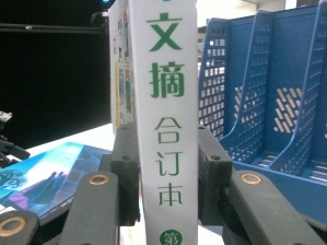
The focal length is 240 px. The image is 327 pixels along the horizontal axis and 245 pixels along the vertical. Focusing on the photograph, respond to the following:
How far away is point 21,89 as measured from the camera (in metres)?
1.225

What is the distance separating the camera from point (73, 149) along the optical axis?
1.505 feet

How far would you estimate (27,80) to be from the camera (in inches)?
49.05

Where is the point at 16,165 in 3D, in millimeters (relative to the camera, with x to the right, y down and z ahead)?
(-260, 76, 391)

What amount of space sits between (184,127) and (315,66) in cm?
39.0

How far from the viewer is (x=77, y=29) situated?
142.8cm

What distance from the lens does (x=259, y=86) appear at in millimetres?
452

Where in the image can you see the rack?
(301, 103)

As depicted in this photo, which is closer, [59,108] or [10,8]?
[10,8]

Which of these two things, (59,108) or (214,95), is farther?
(59,108)

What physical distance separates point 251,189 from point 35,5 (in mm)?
1523

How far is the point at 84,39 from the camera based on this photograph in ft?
4.885

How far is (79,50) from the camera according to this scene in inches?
57.74

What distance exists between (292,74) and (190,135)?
455 mm

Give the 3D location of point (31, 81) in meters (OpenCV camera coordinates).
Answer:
(-0.741, -0.231, 1.261)

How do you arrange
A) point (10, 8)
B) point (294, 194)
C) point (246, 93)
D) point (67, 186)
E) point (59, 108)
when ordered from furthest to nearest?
point (59, 108)
point (10, 8)
point (246, 93)
point (67, 186)
point (294, 194)

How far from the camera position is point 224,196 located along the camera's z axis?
3.02 inches
